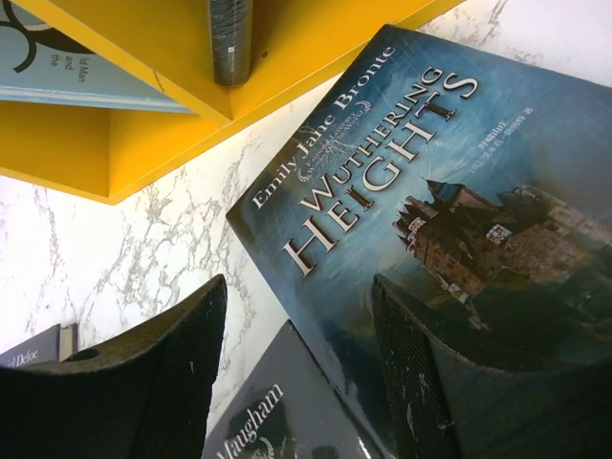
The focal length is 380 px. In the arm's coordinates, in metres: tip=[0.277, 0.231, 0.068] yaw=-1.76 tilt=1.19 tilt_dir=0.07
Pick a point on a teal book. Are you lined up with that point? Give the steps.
Teal book: at (48, 67)
Going straight down, the gripper lands at: (325, 286)
Error right in the image ≈ -0.178 m
Error up in the image ≈ 0.152 m
Image right, in the arm's axes = (cos(yaw), sin(yaw)) = (cos(-1.76), sin(-1.76)) = (-0.188, -0.982)
Image up, in the arm's axes = (-sin(yaw), cos(yaw)) = (0.982, -0.188)
Move = error right × image right + error up × image up = -0.178 × (-0.188, -0.982) + 0.152 × (0.982, -0.188) = (0.183, 0.146) m
Goal = tip + move = (0.277, 0.231) + (0.183, 0.146) = (0.460, 0.377) m
Distance to move = √(0.183² + 0.146²) = 0.234 m
Lined up (within 0.02 m)? 0.234 ≥ 0.02, so no
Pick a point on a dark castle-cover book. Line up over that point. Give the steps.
Dark castle-cover book: at (447, 171)
Going straight down, the gripper lands at: (325, 286)
Error right in the image ≈ 0.056 m
Error up in the image ≈ 0.044 m
Image right, in the arm's axes = (cos(yaw), sin(yaw)) = (cos(-1.76), sin(-1.76)) = (-0.188, -0.982)
Image up, in the arm's axes = (-sin(yaw), cos(yaw)) = (0.982, -0.188)
Move = error right × image right + error up × image up = 0.056 × (-0.188, -0.982) + 0.044 × (0.982, -0.188) = (0.033, -0.063) m
Goal = tip + move = (0.277, 0.231) + (0.033, -0.063) = (0.310, 0.168) m
Distance to move = √(0.033² + (-0.063)²) = 0.071 m
Already lined up (within 0.02 m)? 0.071 ≥ 0.02, so no
